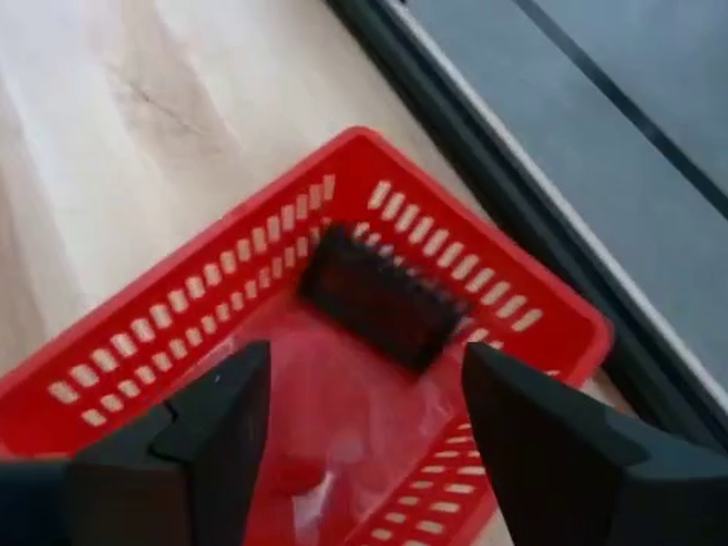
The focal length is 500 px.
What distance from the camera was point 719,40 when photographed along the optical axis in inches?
69.30

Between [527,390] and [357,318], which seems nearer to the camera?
[527,390]

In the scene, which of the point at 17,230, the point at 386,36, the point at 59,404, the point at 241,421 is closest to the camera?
the point at 241,421

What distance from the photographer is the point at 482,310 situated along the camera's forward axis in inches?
7.51

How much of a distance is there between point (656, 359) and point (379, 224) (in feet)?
0.413

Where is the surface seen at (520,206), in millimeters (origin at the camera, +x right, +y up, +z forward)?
(71, 31, 235)

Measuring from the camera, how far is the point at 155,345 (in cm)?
16.0

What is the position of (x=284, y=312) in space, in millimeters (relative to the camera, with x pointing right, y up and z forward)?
(-33, -16, 203)

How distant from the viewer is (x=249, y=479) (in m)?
0.085

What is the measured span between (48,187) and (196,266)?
107 mm

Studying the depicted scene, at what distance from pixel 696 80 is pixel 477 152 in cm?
177.5

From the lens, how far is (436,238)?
0.704ft

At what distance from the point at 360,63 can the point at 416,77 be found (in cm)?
3.8

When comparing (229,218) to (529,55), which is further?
(529,55)

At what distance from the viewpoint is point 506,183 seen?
24.1cm

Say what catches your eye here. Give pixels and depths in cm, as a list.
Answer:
- red basket (288,344): 19.7 cm

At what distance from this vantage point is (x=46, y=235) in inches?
7.80

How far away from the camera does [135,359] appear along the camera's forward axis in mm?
155
